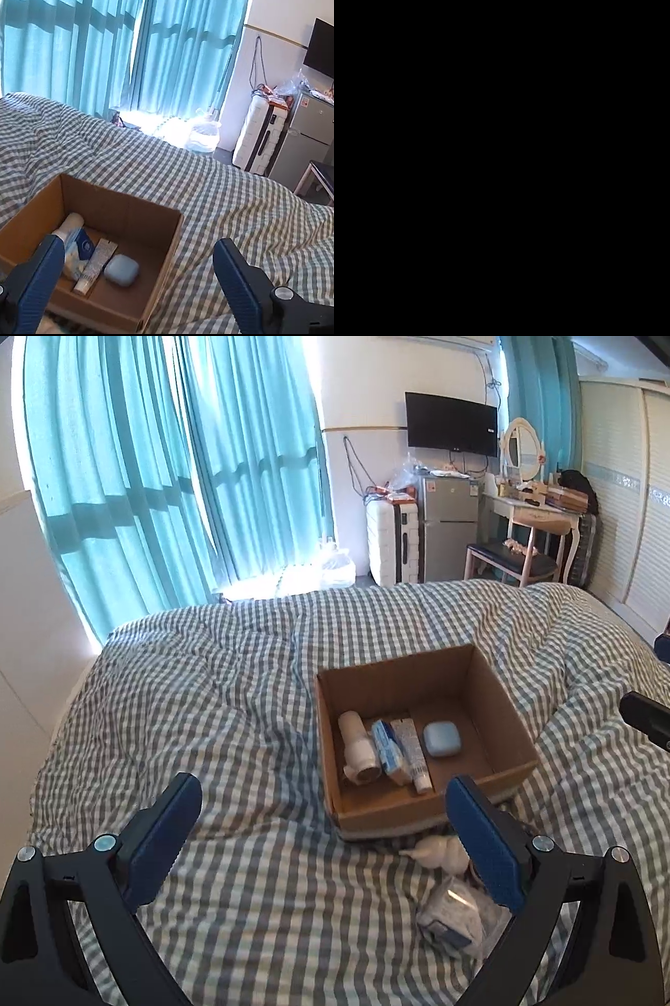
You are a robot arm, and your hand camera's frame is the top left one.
Edge to edge, the light blue case @ (x=121, y=269) spans 4.9 centimeters.
A string stretched from the white tube @ (x=96, y=264) to the light blue case @ (x=121, y=269) would measure 4.4 centimeters.
Seen from the camera, the white tube @ (x=96, y=264) lies at a depth of 39.5 centimeters.
The z-distance from the camera to the light blue case @ (x=121, y=269) is 38.1 centimeters.
